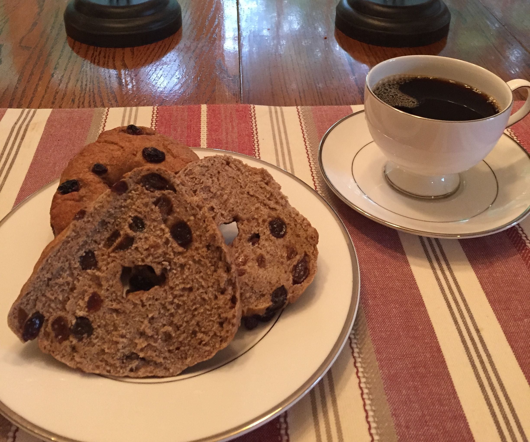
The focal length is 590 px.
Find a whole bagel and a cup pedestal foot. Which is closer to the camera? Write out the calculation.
Whole bagel: at (111, 168), depth ~ 34.3 cm
Cup pedestal foot: at (420, 183), depth ~ 38.7 cm
Depths: 34.3 < 38.7
Closer to the camera: whole bagel
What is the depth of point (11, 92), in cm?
50.8
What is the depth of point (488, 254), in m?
0.358
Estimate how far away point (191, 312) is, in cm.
29.0
